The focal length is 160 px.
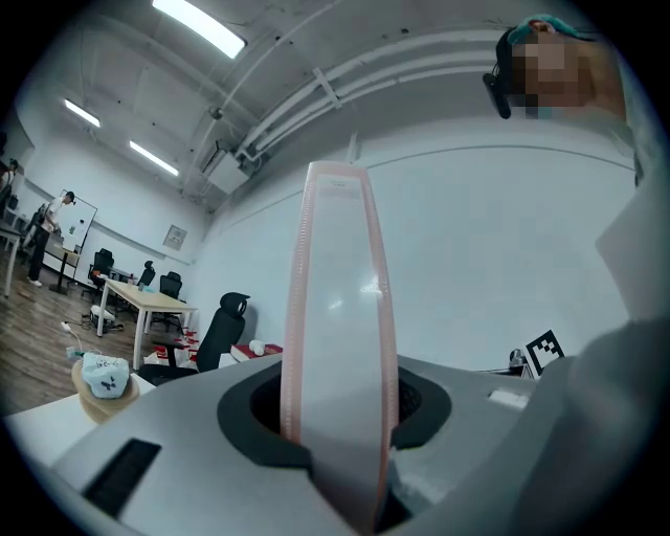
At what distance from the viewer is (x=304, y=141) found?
191.9 centimetres

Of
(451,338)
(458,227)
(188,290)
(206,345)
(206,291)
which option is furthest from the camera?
(188,290)

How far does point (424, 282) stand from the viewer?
0.588 meters

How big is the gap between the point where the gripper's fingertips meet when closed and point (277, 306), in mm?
1003

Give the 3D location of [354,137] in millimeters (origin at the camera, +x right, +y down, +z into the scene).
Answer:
(183, -1201, 1200)

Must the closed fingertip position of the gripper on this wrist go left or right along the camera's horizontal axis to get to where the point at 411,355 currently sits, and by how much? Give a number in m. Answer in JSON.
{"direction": "right", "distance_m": 0.281}

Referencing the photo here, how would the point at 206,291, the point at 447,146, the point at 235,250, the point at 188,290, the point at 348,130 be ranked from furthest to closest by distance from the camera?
1. the point at 188,290
2. the point at 206,291
3. the point at 235,250
4. the point at 348,130
5. the point at 447,146

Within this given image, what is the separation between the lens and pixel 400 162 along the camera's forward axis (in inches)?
33.84

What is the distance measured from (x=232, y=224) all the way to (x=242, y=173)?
872 millimetres

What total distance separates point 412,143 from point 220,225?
12.149 feet

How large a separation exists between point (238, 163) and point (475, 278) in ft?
9.877

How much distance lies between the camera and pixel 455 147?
66.7cm

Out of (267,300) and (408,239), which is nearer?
(408,239)

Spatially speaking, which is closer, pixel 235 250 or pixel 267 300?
pixel 267 300

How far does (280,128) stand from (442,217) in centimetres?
178.1

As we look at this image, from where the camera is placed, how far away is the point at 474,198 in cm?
55.6

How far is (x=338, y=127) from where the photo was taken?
1615 mm

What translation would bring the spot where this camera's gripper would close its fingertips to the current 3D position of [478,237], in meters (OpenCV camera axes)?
(0.586, -0.183, 0.401)

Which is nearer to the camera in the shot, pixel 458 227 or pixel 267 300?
pixel 458 227

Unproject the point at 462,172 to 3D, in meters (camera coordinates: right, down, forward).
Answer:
(0.670, -0.507, 0.619)

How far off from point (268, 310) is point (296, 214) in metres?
0.814

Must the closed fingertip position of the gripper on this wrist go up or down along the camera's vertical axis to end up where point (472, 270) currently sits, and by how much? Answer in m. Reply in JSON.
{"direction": "up", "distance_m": 0.046}

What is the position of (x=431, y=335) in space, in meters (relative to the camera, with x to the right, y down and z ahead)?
(0.358, 0.247, 0.503)

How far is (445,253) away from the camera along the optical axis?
57.5 cm

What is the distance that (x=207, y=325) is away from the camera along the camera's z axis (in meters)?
1.656

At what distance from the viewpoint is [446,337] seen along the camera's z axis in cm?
47.2

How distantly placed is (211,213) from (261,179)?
307.3 centimetres
